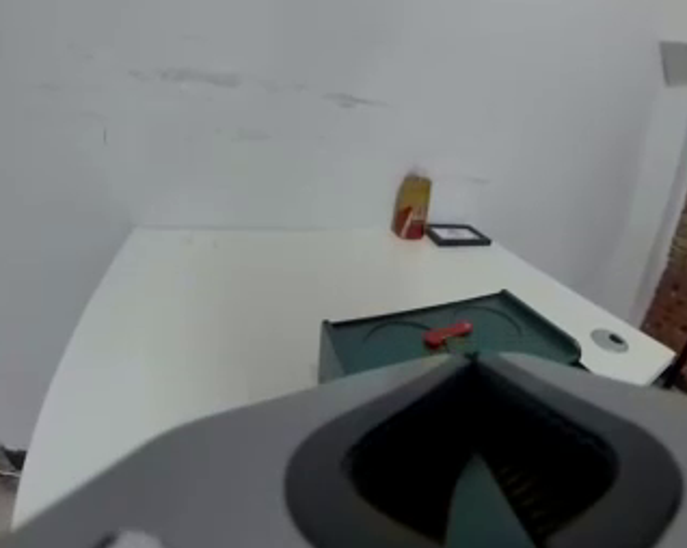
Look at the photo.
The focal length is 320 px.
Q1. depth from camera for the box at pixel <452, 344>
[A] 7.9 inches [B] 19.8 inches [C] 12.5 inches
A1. C

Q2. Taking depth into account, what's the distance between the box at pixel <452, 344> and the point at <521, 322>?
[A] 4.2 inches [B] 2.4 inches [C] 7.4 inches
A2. A

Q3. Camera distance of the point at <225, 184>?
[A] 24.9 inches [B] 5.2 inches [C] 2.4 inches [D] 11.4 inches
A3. A

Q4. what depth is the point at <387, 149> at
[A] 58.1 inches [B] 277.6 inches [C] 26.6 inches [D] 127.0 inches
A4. C

